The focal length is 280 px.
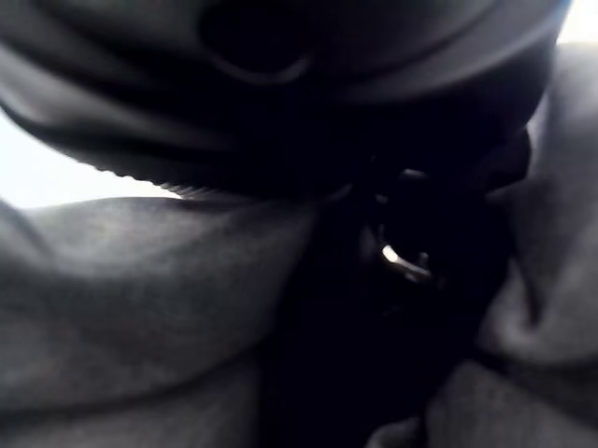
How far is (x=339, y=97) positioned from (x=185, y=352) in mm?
49

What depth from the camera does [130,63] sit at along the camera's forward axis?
39 mm

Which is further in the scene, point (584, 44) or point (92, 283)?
point (584, 44)

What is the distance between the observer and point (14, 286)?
3.6cm

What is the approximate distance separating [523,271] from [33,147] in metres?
0.187

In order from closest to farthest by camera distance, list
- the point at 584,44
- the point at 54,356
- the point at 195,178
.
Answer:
the point at 54,356 < the point at 195,178 < the point at 584,44

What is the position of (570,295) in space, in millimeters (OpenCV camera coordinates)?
(44, 10, 48)

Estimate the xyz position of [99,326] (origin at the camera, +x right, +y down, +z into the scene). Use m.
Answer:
(-0.031, 0.013, 0.041)

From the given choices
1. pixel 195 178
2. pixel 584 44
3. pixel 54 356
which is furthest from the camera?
pixel 584 44

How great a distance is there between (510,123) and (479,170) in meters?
0.011

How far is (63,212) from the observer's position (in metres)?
0.045

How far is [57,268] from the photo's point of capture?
0.039m

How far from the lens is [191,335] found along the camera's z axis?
47 mm

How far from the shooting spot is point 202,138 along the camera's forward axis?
50mm

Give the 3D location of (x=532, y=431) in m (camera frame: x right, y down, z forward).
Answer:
(0.035, 0.031, 0.044)

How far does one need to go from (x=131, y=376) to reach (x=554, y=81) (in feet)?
0.339

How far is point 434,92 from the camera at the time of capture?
1.87 inches

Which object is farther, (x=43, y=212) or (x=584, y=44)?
(x=584, y=44)

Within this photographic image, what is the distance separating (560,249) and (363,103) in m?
0.044

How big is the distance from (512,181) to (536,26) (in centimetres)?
3.0

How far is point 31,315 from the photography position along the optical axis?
0.120ft

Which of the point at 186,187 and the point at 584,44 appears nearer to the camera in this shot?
the point at 186,187

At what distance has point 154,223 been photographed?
49 mm
